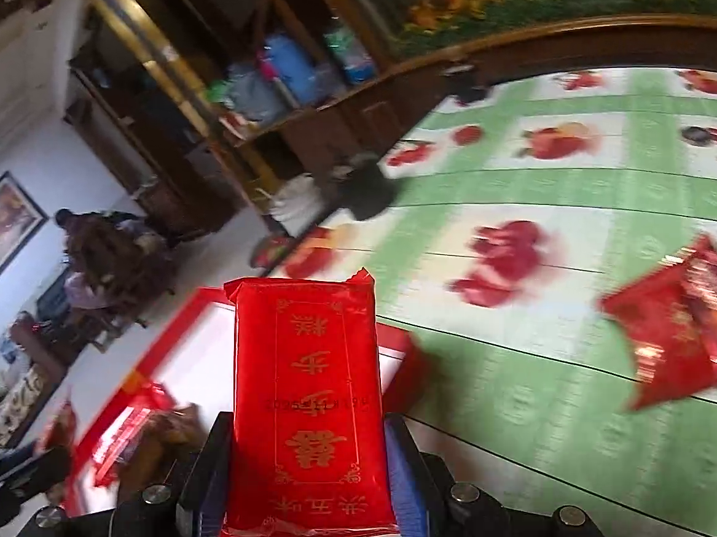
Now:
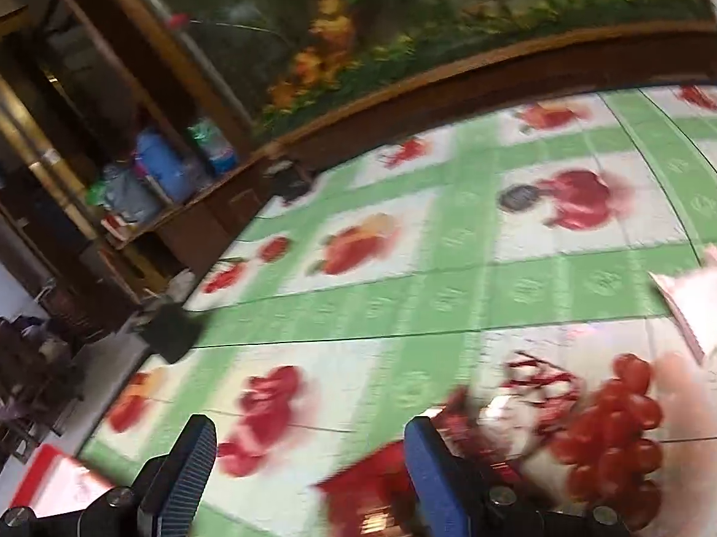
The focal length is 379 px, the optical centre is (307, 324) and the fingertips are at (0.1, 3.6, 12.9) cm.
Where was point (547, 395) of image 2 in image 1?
out of view
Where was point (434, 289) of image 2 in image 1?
[644, 182]
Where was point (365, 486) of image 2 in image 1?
[666, 290]
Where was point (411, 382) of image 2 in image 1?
[646, 242]
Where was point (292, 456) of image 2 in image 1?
[548, 289]
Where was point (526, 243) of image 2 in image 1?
[706, 168]
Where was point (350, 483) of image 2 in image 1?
[651, 288]
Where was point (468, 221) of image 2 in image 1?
[658, 142]
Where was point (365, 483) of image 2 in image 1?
[666, 288]
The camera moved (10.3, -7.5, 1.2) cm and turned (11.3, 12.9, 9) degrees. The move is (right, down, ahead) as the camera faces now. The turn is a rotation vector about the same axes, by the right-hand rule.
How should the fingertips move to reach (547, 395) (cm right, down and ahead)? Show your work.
Match in image 1: out of view, so can't triangulate
Estimated depth ≈ 14.4 cm
Right of the camera ≈ 10.8 cm
Down from the camera ≈ 3.2 cm
From the fingertips = (right, down, depth) - fingertips = (10.8, 3.2, 14.4) - (0.1, 3.6, 12.9) = (10.7, -0.4, 1.5) cm
Between the fingers? no
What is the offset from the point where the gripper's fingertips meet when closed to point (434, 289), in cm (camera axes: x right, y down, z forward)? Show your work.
Match in image 1: (644, 182)
Lens distortion: too large to triangulate
Estimated depth ≈ 23.9 cm
Right of the camera ≈ 8.4 cm
Down from the camera ≈ -2.3 cm
From the fingertips = (right, down, depth) - fingertips = (8.4, -2.3, 23.9) - (0.1, 3.6, 12.9) = (8.3, -5.9, 11.0) cm
Between the fingers? no
